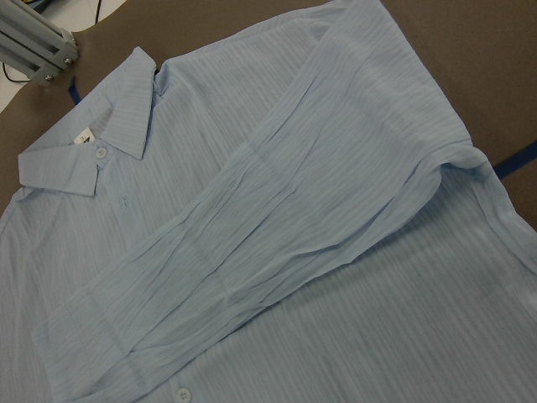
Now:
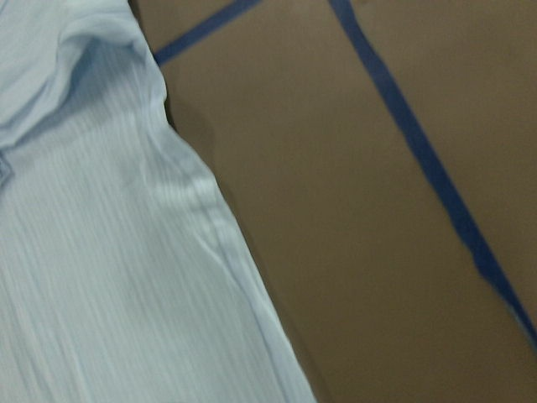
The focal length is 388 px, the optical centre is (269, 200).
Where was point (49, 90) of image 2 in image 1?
[387, 211]
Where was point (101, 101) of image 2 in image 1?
[441, 218]
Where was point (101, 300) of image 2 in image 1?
out of view
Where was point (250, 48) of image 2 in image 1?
out of view
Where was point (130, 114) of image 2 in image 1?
[475, 228]
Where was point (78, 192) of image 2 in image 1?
[426, 305]
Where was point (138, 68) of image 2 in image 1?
[476, 186]
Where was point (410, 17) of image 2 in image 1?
out of view
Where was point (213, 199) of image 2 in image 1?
out of view
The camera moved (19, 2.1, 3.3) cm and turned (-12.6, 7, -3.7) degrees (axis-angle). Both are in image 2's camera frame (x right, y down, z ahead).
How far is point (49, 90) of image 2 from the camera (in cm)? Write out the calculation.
Same point in image 1: (387, 211)
Lens distortion: small
Without the rotation = (387, 211) rotated by (12.6, -7, 3.7) degrees = (340, 132)
Shift in x = 340 - 49 = 291 px
Pixels from centre = 340 - 269 = 71 px
Depth = (focal length · move right - pixels from centre · move ahead) / shift = (388 · 19 - 71 · 3.3) / 291 = (7372 - 234.3) / 291 = 7137.7 / 291 = 24.5 cm
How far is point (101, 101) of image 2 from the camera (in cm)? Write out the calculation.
Same point in image 1: (441, 218)
Lens distortion: small
Without the rotation = (441, 218) rotated by (12.6, -7, 3.7) degrees = (390, 142)
Shift in x = 390 - 101 = 289 px
Pixels from centre = 390 - 269 = 121 px
Depth = (focal length · move right - pixels from centre · move ahead) / shift = (388 · 19 - 121 · 3.3) / 289 = (7372 - 399.3) / 289 = 6972.7 / 289 = 24.1 cm
